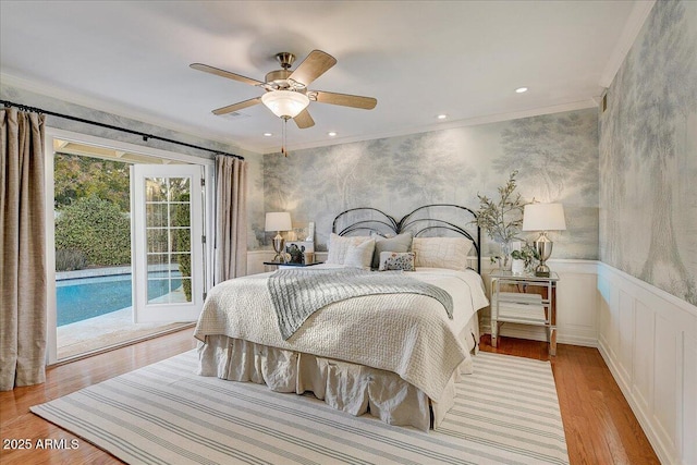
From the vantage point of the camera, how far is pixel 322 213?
16.8 feet

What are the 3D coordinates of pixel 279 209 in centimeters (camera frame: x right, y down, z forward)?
(-111, -37, 550)

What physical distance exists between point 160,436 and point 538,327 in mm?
3658

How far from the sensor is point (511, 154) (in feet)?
12.8

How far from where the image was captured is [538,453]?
183cm

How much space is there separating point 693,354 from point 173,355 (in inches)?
151

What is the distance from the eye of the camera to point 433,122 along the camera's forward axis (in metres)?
4.20

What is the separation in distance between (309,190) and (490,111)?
268 centimetres

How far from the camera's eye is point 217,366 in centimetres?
288

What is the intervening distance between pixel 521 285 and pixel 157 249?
4.50 metres

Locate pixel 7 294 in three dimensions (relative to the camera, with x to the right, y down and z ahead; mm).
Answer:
(-2738, 498, 2740)

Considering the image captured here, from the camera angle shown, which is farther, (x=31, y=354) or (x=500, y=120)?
(x=500, y=120)

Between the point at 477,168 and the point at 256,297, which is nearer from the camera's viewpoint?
the point at 256,297

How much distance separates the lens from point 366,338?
2199 mm

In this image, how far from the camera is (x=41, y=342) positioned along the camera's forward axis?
2.91 meters

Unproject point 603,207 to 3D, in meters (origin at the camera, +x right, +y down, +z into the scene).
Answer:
(2.47, -0.24, 3.31)

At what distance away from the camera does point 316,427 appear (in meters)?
2.10

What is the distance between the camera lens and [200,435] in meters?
2.03

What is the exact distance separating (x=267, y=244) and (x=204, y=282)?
4.07ft

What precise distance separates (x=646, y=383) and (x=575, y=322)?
1.66m

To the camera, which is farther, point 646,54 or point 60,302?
point 60,302

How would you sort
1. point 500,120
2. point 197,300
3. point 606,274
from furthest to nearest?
point 197,300 > point 500,120 > point 606,274

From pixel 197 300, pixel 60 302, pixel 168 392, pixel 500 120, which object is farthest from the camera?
pixel 60 302
